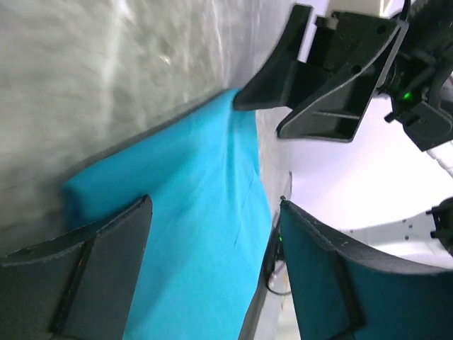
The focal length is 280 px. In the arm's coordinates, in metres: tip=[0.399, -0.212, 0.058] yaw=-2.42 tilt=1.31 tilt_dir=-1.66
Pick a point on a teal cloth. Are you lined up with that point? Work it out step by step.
Teal cloth: at (197, 168)
Going straight down, the gripper lands at: (157, 198)
Offset right in the picture ≈ 0.042 m
Offset up in the picture ≈ 0.013 m
Picture right, in the arm's axes = (cos(yaw), sin(yaw)) = (cos(-2.42), sin(-2.42)) = (-0.751, -0.661)
Picture up, in the arm's axes = (-sin(yaw), cos(yaw)) = (0.661, -0.751)
Move = offset right · picture right + offset up · picture up = 0.042 · (-0.751, -0.661) + 0.013 · (0.661, -0.751) = (-0.023, -0.038) m
Target = tip + move = (0.399, -0.212) + (-0.023, -0.038) = (0.376, -0.250) m
Length of the move = √((-0.023)² + (-0.038)²) = 0.044 m
Lined up (within 0.02 m)? 0.044 ≥ 0.02, so no
